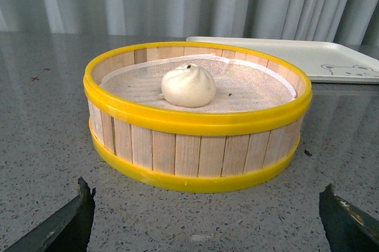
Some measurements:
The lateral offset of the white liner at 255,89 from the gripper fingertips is 83 mm right.
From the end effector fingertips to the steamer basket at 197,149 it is 91 mm.
